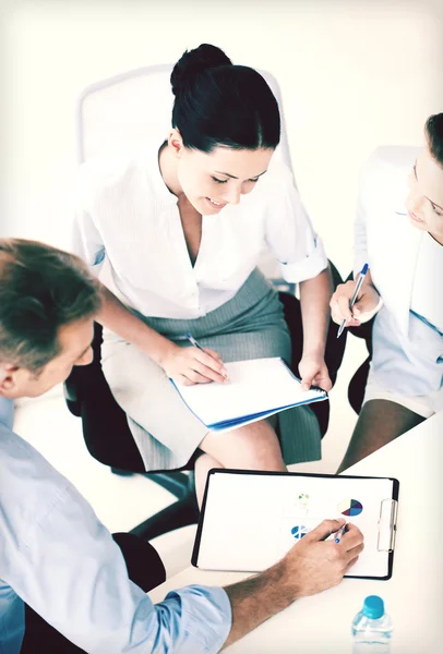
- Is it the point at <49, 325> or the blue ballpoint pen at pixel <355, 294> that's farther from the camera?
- the blue ballpoint pen at pixel <355, 294>
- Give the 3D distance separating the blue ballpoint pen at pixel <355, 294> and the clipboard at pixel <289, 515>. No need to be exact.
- 0.5 meters
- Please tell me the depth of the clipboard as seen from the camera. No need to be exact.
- 1.8 meters
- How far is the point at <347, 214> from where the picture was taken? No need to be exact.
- 2.0 meters
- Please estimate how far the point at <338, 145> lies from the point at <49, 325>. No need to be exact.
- 0.7 meters
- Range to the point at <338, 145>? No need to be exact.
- 2.0 meters
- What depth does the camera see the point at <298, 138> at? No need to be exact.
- 2.0 meters
